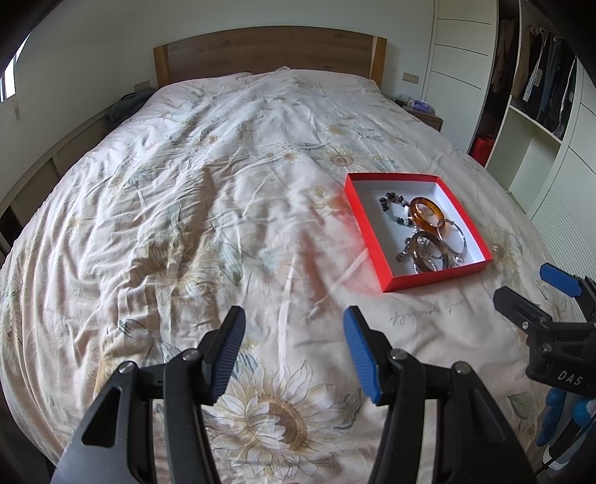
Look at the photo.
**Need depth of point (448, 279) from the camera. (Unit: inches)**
Roughly 10.7 inches from the viewpoint.

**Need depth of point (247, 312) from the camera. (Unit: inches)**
Roughly 9.9 inches from the viewpoint.

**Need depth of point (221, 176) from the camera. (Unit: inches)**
Roughly 16.0 inches from the viewpoint.

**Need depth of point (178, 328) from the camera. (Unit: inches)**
Roughly 8.8 inches from the viewpoint.

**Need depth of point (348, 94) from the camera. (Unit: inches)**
Roughly 41.9 inches from the viewpoint.

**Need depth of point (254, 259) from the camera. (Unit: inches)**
Roughly 11.7 inches from the viewpoint.

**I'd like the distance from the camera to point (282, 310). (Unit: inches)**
Close to 9.8 inches.

